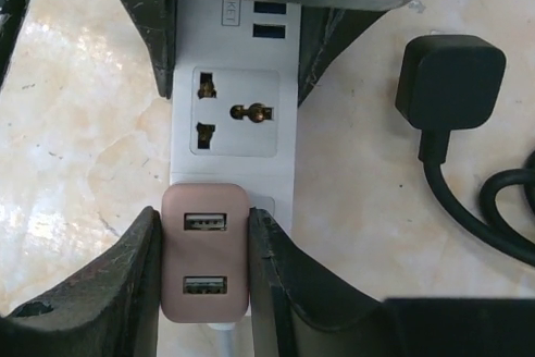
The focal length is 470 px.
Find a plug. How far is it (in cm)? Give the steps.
Pixel: (452, 70)
Opposite edges: (435, 162), (459, 35)
Apparent size = sqrt((459 - 435)^2 + (162 - 35)^2) = 129 px
Real size ≈ 5.3 cm
Depth = focal length * real size / apparent size = 470 * 5.3 / 129 = 19.3 cm
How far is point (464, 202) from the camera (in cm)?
21.8
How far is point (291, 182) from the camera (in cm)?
18.3
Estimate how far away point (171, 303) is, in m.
0.133
